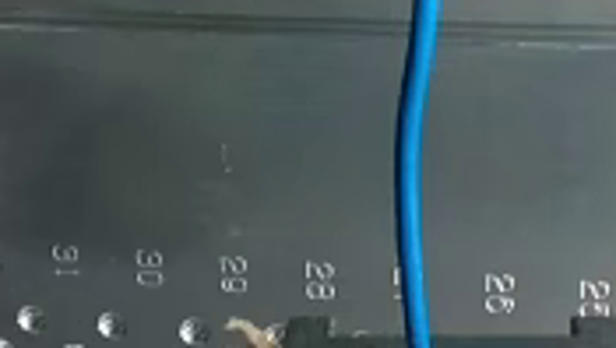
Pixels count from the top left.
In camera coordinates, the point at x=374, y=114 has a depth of two hundred nineteen millimetres.
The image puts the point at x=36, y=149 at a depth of two hundred forty-five millimetres.
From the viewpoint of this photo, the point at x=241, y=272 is two hundred thirty-nine millimetres away.
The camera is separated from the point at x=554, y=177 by two hundred eleven millimetres.
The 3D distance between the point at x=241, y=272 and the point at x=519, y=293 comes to sixty-two millimetres.
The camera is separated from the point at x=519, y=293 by two hundred twenty millimetres.
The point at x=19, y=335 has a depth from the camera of two hundred sixty-one millimetres.
